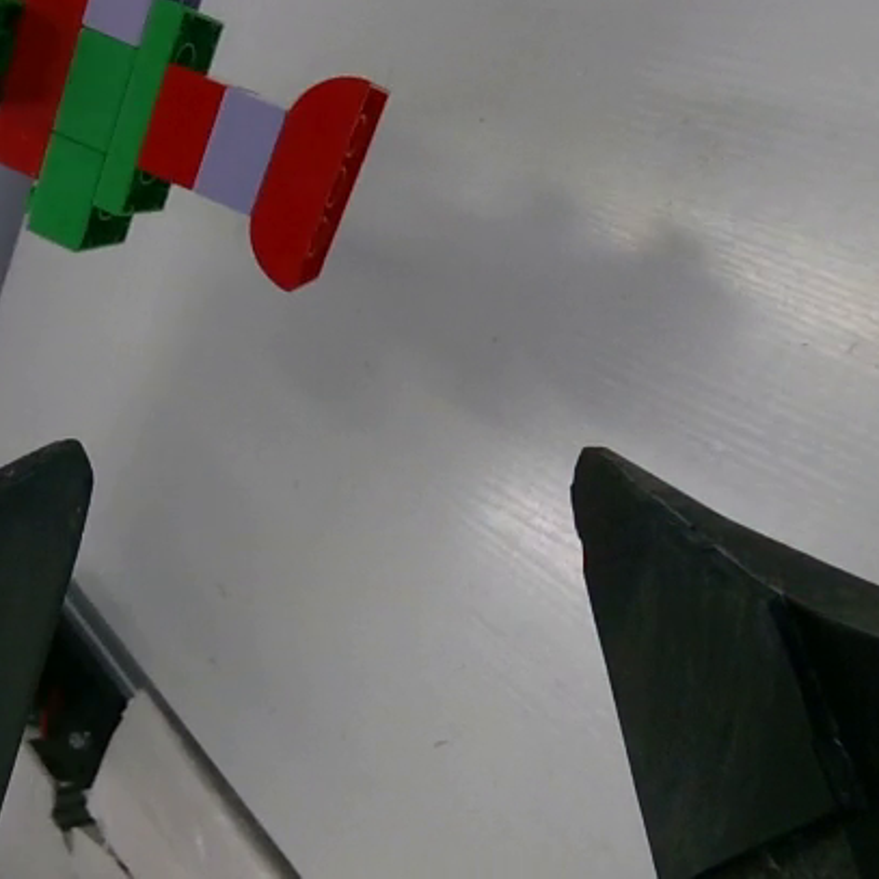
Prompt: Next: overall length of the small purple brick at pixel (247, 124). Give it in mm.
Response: Taking its longest dimension, the small purple brick at pixel (247, 124) measures about 31 mm.

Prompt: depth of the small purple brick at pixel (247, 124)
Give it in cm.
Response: In camera coordinates, the small purple brick at pixel (247, 124) has a depth of 23.7 cm.

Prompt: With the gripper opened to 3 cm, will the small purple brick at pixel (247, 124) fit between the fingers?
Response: yes

